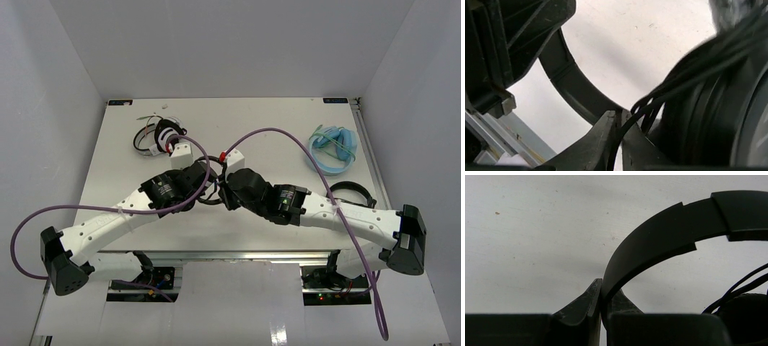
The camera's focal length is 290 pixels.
If the gripper were to line up with the round earcup at (x=760, y=113), would it shift left or right?
Right, as far as I can tell.
Quick one: depth of the round earcup at (x=760, y=113)?
The camera is 13.8 centimeters from the round earcup at (x=760, y=113).
